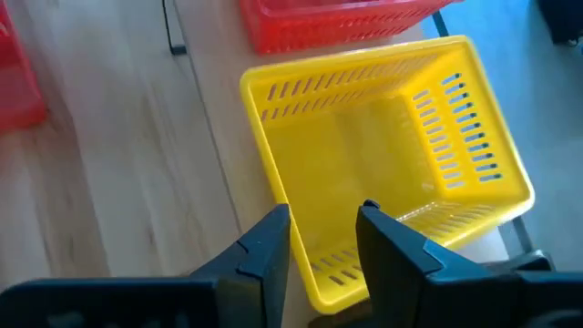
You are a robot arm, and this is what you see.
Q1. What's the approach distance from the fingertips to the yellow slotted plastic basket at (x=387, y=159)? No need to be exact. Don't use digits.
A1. one hundred thirteen millimetres

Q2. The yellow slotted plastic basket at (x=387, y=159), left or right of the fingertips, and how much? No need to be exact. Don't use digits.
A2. right by fifty-eight millimetres

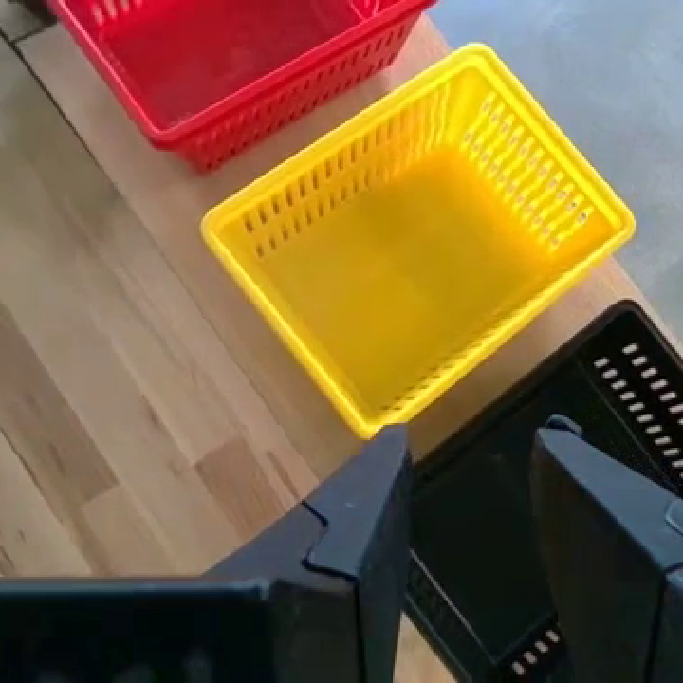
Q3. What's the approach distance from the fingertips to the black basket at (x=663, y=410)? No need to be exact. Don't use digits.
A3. one hundred sixty-two millimetres

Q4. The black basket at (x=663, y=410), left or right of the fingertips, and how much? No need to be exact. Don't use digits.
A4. right by one hundred five millimetres

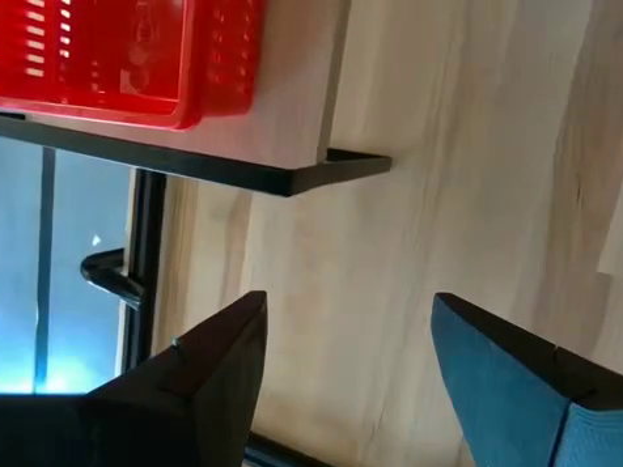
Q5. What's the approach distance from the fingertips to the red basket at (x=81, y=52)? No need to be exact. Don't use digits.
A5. one hundred fifty-seven millimetres

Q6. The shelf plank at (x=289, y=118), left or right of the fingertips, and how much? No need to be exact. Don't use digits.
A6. left by twenty-four millimetres

